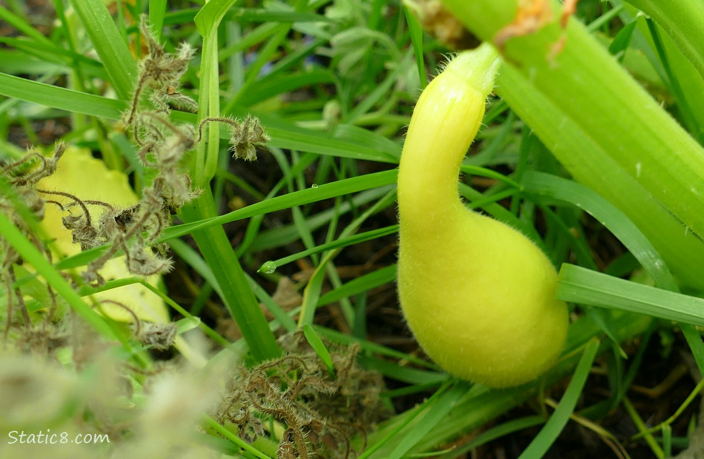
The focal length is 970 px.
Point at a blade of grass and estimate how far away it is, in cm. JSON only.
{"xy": [231, 281], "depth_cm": 35.5}
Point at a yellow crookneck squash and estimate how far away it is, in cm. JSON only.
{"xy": [468, 250], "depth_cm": 33.3}
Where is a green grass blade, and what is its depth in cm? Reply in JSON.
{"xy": [290, 201], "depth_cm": 33.9}
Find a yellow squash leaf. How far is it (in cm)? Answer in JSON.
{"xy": [115, 194], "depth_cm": 41.7}
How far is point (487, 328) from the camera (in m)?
0.342
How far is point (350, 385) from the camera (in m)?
0.375
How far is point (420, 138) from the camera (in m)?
0.316
